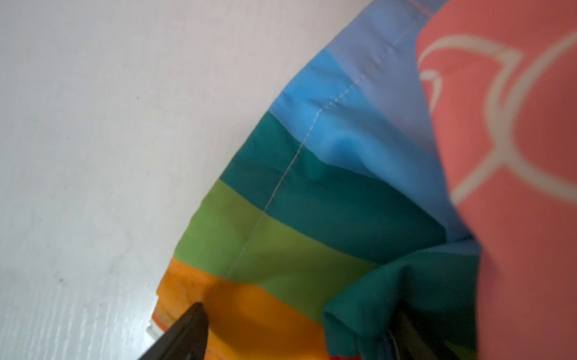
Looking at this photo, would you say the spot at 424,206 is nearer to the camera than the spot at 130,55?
yes
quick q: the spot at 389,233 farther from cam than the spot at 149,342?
no
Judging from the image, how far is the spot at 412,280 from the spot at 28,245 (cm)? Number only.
16.3
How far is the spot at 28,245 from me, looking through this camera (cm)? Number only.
11.3
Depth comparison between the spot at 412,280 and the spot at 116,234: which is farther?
spot at 116,234
